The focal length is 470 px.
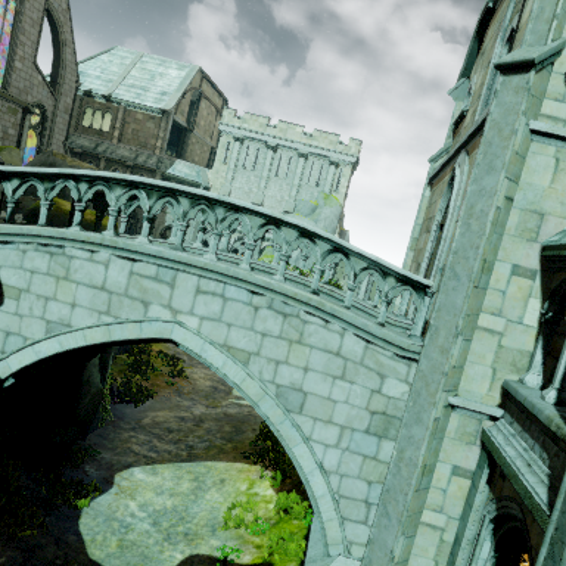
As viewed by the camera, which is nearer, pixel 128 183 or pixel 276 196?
pixel 128 183

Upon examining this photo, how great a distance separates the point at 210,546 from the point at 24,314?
22.3ft

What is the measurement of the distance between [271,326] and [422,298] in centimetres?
280

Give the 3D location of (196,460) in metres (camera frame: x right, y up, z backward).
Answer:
(-2.62, -5.54, -14.81)

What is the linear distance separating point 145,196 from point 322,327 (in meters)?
4.13

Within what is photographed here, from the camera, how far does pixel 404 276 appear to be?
840 centimetres

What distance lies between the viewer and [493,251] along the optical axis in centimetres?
761

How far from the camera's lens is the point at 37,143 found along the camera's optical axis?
37327mm

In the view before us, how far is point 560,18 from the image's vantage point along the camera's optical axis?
726 cm

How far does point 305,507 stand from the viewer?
12.3 m

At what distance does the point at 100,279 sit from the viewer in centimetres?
917

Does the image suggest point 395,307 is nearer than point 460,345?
No

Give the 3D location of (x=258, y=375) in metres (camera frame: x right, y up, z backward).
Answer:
(-0.42, -1.72, -8.78)

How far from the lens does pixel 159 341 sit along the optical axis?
360 inches

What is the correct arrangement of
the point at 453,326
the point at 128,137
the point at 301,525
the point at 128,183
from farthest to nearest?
the point at 128,137
the point at 301,525
the point at 128,183
the point at 453,326

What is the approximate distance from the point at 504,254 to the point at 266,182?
4078 cm

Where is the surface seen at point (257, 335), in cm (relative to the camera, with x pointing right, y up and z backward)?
(-44, -98, -874)

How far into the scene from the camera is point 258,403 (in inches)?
346

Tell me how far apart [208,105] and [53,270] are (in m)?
49.1

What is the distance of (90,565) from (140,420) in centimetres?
719

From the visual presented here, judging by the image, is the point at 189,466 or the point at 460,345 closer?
the point at 460,345

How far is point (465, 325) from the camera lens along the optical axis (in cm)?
761

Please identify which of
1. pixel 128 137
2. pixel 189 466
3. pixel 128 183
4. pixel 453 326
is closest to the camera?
pixel 453 326
